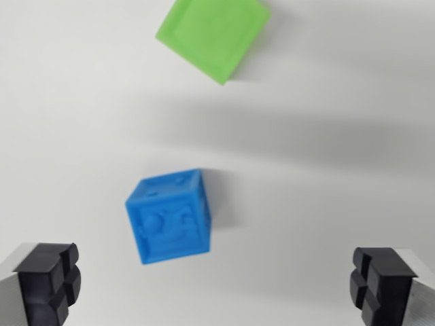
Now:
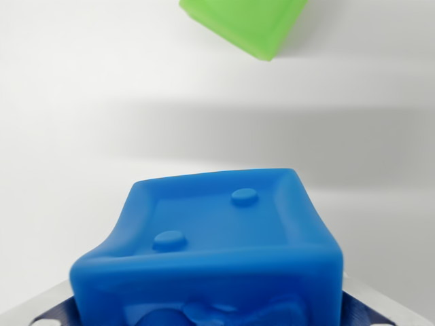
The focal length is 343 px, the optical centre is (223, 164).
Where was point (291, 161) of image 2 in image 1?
[244, 164]
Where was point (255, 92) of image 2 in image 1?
[218, 106]
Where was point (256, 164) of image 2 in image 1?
[215, 164]
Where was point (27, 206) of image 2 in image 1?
[20, 186]
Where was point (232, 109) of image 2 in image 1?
[198, 119]
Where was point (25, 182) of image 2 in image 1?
[20, 165]
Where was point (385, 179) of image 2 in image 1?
[319, 185]
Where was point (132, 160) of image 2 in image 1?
[113, 154]
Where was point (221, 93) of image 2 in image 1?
[190, 105]
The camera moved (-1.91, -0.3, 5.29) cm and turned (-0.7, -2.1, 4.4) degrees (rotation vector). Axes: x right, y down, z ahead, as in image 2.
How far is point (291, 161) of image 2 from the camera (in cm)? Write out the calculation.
Match in image 1: (244, 164)
Lens distortion: small
Corrected for the turn = (244, 164) rotated by (0.7, 2.1, -4.4) degrees = (256, 158)
Disparity in x = 256 - 291 = -35 px
Pixels from centre = 256 - 223 = 33 px
Depth = (focal length · move right - pixels from centre · move ahead) / disparity = (343 · (-1.91) - 33 · 5.29) / (-35) = (-655.13 - 174.57) / (-35) = -829.7 / (-35) = 23.7 cm
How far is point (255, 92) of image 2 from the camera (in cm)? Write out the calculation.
Match in image 1: (218, 106)
Lens distortion: small
Corrected for the turn = (218, 106) rotated by (0.7, 2.1, -4.4) degrees = (226, 102)
Disparity in x = 226 - 255 = -29 px
Pixels from centre = 226 - 223 = 3 px
Depth = (focal length · move right - pixels from centre · move ahead) / disparity = (343 · (-1.91) - 3 · 5.29) / (-29) = (-655.13 - 15.87) / (-29) = -671 / (-29) = 23.1 cm
